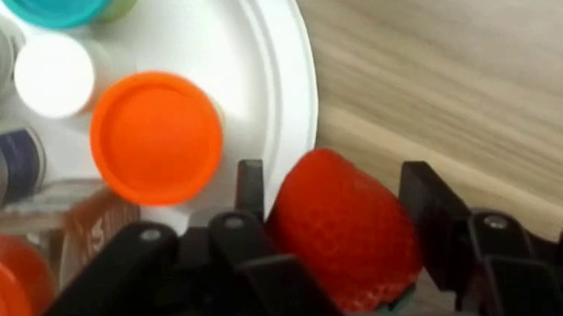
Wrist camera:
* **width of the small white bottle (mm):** 35
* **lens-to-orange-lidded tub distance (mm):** 207
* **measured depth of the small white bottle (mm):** 205
